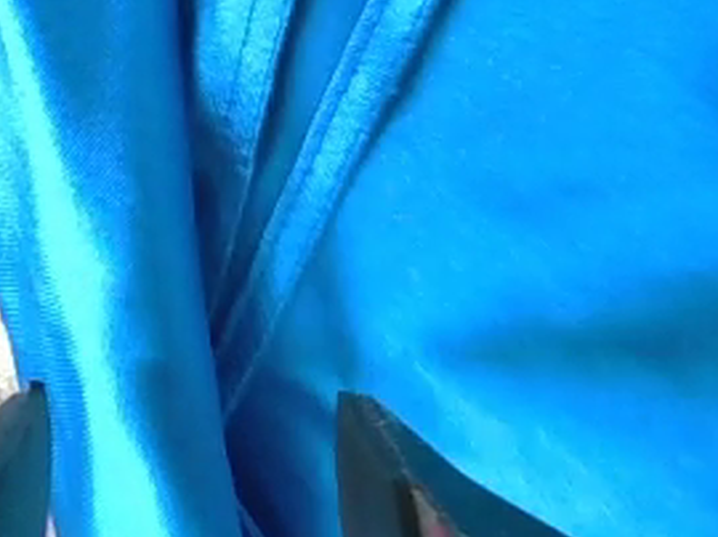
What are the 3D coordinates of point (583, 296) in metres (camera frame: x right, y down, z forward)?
(0.031, 0.004, 0.153)

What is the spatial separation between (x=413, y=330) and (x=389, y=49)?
0.04 meters

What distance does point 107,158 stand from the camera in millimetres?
158

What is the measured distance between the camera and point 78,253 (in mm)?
163

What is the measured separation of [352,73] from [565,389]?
0.06m

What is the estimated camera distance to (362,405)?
0.14 m

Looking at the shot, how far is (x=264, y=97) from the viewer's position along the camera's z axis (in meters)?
0.16

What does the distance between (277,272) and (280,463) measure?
0.04 m

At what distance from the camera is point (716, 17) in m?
0.13

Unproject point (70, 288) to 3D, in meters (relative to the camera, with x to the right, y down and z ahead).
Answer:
(-0.047, 0.003, 0.164)

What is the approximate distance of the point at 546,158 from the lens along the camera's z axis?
0.15 m

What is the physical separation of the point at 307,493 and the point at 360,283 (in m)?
0.04

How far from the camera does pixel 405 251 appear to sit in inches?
6.42

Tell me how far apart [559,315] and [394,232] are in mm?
27

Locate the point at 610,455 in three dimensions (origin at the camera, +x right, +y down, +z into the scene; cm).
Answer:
(3.7, 2.8, 16.1)

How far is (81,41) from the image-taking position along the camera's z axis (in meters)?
0.15

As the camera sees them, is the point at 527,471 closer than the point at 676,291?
No

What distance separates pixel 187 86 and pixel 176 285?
3.2cm

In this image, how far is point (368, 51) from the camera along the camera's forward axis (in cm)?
15.2
